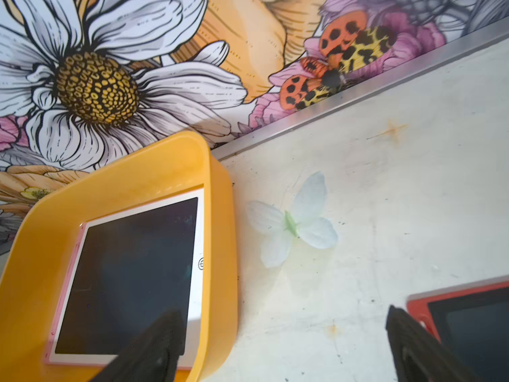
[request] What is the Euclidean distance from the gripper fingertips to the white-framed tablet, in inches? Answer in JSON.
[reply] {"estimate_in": 12.4}
